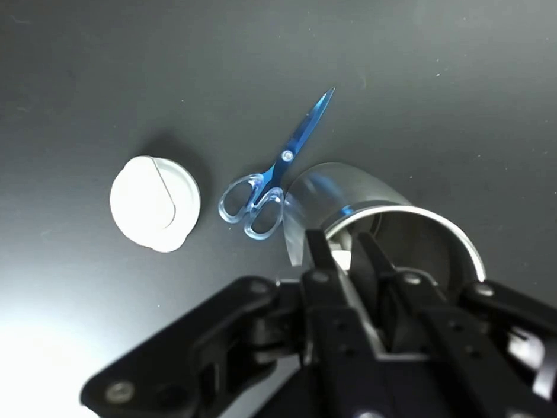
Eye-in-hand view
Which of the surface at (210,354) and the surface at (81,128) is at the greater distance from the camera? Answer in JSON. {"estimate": "surface at (81,128)"}
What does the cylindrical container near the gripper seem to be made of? It seems to be made of shiny silver metal.
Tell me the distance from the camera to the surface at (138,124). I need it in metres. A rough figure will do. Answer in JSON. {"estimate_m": 0.42}
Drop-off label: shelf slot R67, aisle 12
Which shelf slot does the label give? Slot R67
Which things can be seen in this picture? A round white lid-like object, blue scissors with clear handles, a silver cylindrical container and a black gripper are in view.
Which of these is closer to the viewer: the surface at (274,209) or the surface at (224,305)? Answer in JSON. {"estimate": "surface at (224,305)"}
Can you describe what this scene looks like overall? A black robotic gripper reaches in from the bottom of the view over a dark, smooth surface. A few objects lie on the surface, including an open cylindrical container by the gripper and a pair of scissors next to it. A bright glare shows in the lower left corner.
